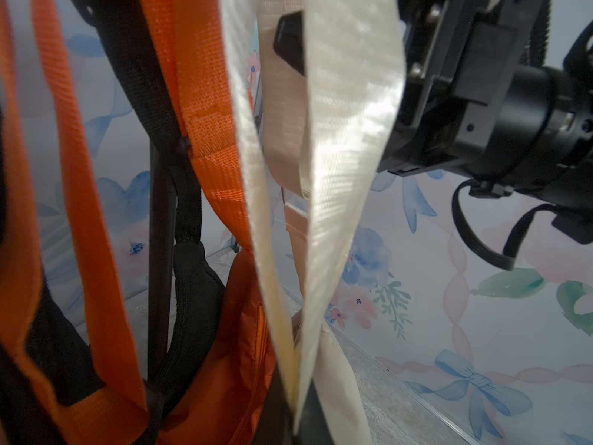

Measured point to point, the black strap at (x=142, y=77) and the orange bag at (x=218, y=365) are 28.4 cm apart.
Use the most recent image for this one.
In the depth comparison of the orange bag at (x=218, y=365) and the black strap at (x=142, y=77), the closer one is the black strap.
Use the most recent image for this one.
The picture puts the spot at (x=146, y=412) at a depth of 12.2 cm.
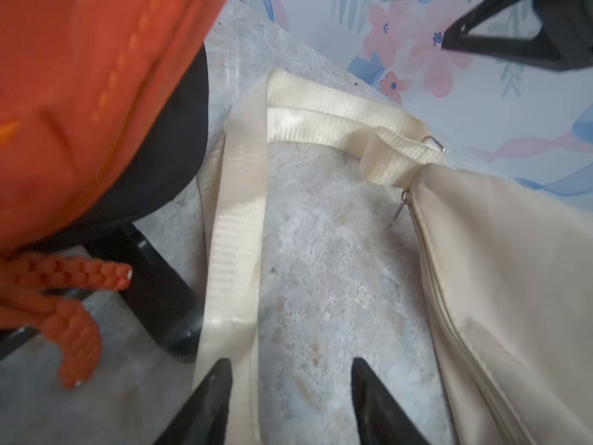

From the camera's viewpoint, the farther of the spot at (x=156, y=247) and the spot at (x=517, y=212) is the spot at (x=156, y=247).
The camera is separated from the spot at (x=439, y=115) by 35.7 cm.
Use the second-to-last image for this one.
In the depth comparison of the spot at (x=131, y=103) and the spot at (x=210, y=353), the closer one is the spot at (x=131, y=103).
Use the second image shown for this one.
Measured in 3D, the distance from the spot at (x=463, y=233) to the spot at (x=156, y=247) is 19.5 cm.
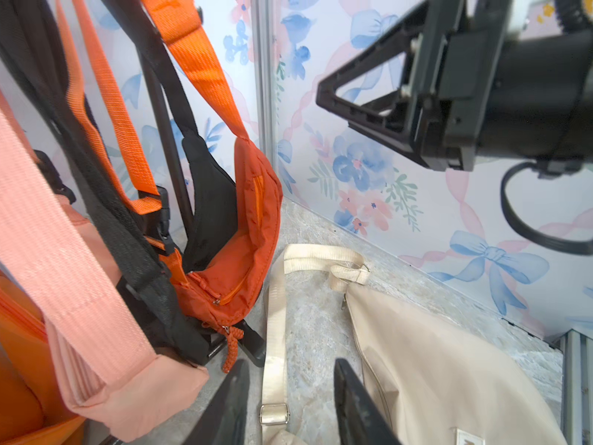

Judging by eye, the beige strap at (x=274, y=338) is 38.5 cm from the camera.
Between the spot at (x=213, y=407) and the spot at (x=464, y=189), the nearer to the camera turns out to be the spot at (x=213, y=407).
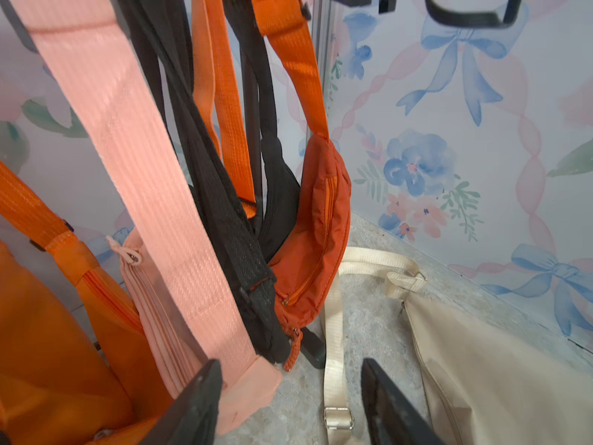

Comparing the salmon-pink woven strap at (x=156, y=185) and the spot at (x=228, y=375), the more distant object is the spot at (x=228, y=375).
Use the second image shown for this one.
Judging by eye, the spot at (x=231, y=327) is 12.9 cm from the camera.
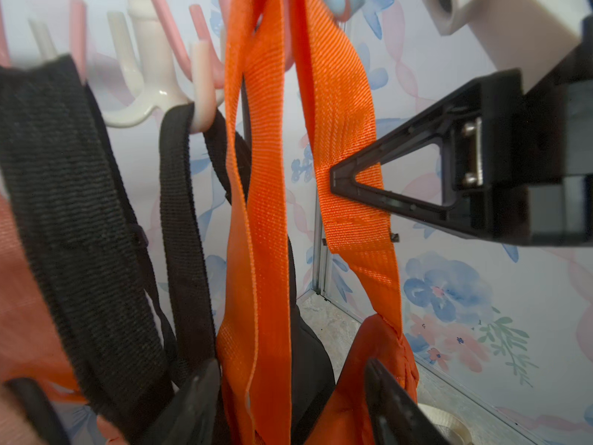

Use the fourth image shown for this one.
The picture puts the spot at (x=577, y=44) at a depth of 33.2 cm.
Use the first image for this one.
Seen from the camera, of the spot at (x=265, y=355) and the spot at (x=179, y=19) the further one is the spot at (x=265, y=355).
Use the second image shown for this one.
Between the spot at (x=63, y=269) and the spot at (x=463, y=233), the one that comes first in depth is the spot at (x=63, y=269).
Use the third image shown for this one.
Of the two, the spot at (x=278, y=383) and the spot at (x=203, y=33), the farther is the spot at (x=278, y=383).
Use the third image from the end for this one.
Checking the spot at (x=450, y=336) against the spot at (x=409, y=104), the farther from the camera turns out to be the spot at (x=450, y=336).
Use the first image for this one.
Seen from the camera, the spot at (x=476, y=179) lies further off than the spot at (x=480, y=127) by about 4.1 cm.
